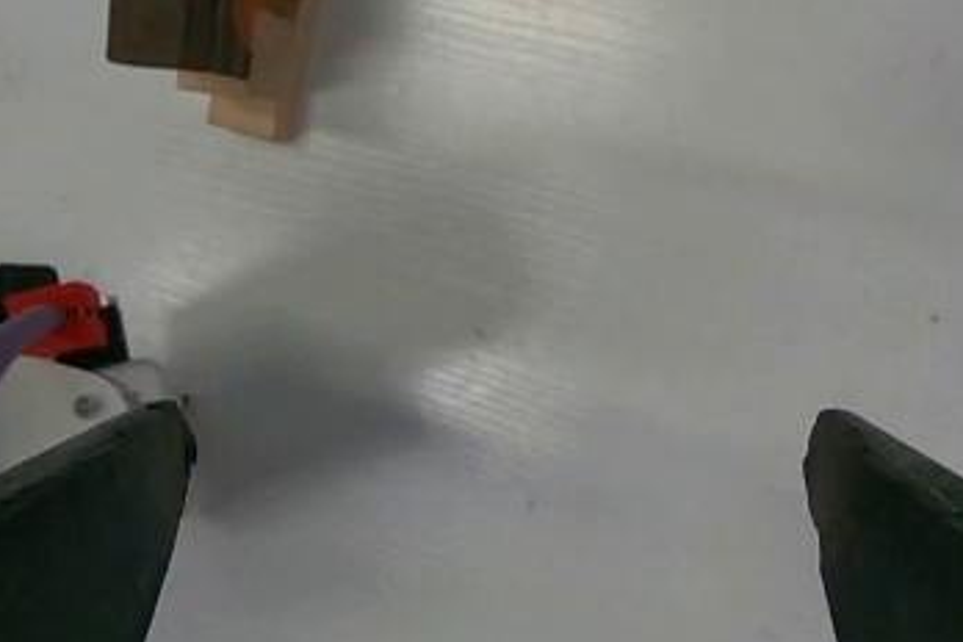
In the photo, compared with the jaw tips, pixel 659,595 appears lower.
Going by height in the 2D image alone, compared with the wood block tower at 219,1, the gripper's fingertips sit lower.
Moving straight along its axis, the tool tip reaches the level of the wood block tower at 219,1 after 21.8 cm.
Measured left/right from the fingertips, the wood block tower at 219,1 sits 9.8 cm to the left.
